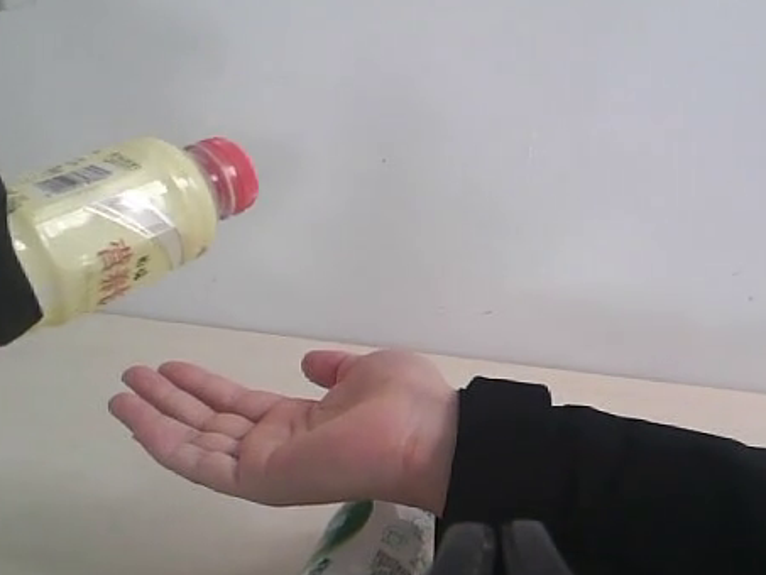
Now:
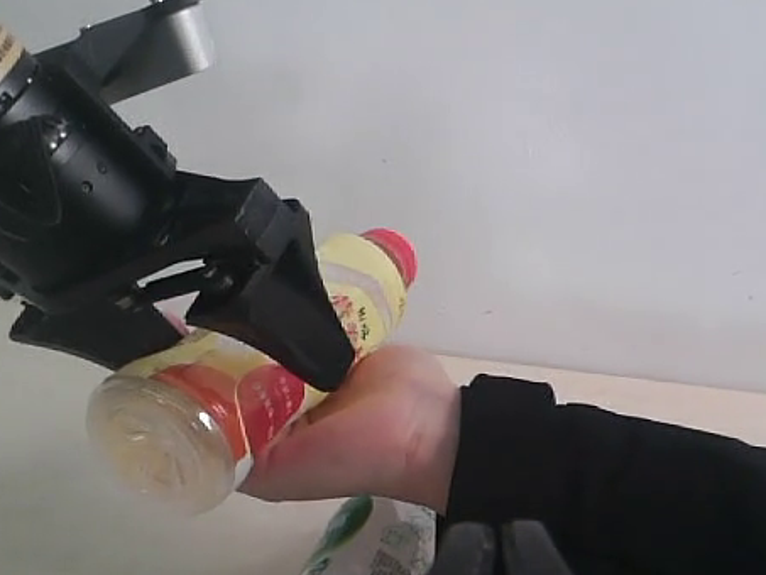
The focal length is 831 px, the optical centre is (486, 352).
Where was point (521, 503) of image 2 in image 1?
[522, 501]
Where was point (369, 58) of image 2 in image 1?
[367, 59]
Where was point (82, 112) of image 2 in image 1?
moved
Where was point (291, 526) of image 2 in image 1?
[291, 527]
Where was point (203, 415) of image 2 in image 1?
moved
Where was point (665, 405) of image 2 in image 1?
[663, 405]
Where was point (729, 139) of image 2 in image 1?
[727, 140]
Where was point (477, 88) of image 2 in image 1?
[476, 89]
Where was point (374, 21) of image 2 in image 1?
[372, 21]
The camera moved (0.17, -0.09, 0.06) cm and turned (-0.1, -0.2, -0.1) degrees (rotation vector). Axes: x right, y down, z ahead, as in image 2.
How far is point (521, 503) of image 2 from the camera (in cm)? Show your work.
Same point in image 1: (522, 501)
Lens distortion: small
With the camera's turn undone = (522, 501) rotated by (0.1, 0.2, 0.1) degrees = (525, 500)
Parallax in x = 525 - 521 = 4 px, too small to triangulate
Depth by eye ≈ 31.6 cm
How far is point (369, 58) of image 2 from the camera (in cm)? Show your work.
Same point in image 1: (367, 59)
Lens distortion: small
With the camera's turn undone = (367, 59) rotated by (0.1, 0.2, 0.1) degrees = (370, 57)
Parallax in x = 370 - 369 = 1 px, too small to triangulate
Depth by eye ≈ 65.1 cm
